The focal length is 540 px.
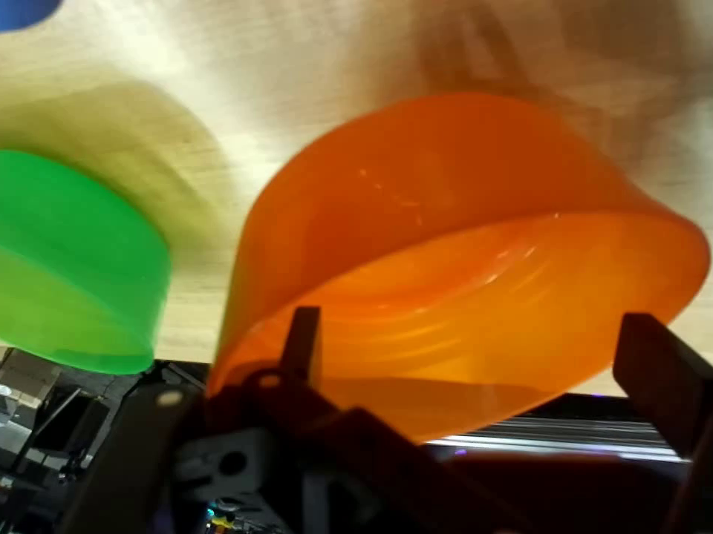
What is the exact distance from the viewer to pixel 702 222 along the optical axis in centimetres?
16.1

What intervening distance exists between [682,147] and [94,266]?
0.635 feet

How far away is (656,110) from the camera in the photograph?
0.14 metres

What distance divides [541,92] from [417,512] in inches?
4.33

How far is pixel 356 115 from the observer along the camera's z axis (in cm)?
16.0

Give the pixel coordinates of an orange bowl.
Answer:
[446, 185]

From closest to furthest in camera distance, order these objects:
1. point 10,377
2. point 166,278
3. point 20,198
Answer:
point 20,198 < point 166,278 < point 10,377

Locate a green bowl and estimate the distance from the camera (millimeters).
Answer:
(38,251), 190 millimeters

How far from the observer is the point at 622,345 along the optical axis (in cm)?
15.6

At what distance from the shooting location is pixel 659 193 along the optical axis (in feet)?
0.51

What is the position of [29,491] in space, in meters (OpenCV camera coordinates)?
(-2.299, 1.583, 3.907)

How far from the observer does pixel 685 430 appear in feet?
0.41

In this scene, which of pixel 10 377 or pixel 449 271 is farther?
pixel 10 377

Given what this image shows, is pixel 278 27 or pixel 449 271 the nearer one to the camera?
pixel 278 27

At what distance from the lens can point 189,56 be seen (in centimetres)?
15.9

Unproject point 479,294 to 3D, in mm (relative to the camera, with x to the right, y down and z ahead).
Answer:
(45, 10, 197)

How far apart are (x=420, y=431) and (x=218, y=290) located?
135 mm

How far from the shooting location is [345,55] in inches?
5.71

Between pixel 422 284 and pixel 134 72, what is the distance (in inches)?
4.70
